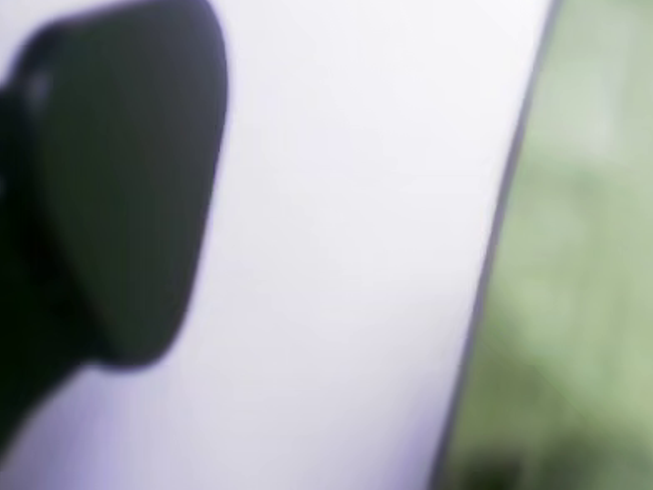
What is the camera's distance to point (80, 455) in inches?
8.47

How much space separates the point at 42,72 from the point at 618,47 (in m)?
0.15

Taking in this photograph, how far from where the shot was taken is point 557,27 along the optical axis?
0.20m

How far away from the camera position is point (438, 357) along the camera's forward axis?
0.20m

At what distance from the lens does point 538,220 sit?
0.648ft

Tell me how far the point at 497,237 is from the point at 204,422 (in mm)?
73

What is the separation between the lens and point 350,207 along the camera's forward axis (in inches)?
8.08

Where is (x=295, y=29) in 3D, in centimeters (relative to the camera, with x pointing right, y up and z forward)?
(-0.7, 4.9, 20.7)

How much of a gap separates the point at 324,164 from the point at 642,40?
77mm

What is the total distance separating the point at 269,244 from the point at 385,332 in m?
0.03

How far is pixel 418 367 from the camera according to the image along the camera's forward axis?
202mm

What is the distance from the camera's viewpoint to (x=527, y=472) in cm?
19.8

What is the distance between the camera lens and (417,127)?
0.20 meters

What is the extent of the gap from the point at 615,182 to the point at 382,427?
0.240ft

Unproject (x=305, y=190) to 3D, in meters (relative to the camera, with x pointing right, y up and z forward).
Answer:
(-0.004, 0.012, 0.207)

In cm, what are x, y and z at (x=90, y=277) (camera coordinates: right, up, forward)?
(-1.8, -0.2, 8.0)

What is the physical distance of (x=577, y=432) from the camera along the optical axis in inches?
7.74

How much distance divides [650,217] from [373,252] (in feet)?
0.20
